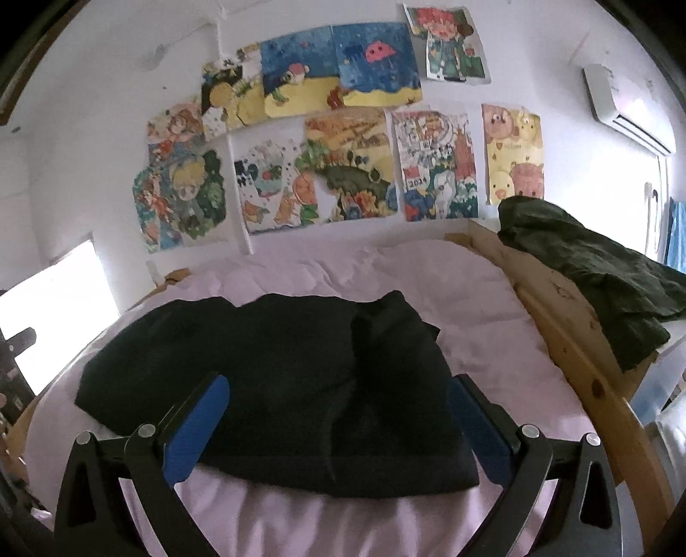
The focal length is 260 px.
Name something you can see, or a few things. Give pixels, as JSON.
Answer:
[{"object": "air conditioner", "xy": [622, 107]}, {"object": "dark green garment", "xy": [600, 274]}]

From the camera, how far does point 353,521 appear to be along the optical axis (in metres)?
0.157

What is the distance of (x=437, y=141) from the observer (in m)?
0.673

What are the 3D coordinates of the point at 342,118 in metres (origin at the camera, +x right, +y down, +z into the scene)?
(0.012, -0.551, 0.673)

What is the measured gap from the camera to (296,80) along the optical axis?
1.999 feet

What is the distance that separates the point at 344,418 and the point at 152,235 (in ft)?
3.693

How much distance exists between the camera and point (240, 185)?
2.584 feet

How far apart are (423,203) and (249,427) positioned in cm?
79.5

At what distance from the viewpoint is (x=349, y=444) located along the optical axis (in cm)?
17.0

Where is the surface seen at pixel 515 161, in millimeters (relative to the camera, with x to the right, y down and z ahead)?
(607, -466, 656)

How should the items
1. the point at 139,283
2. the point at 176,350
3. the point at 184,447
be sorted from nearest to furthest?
1. the point at 184,447
2. the point at 176,350
3. the point at 139,283

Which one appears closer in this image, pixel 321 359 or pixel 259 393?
pixel 259 393

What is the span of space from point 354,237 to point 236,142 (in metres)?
0.527

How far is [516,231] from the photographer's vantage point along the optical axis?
0.474 meters

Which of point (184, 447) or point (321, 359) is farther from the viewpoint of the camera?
point (321, 359)

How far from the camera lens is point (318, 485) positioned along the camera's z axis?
15.4 centimetres

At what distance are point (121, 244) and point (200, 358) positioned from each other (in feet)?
3.935

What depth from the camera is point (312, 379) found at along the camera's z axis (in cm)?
22.1
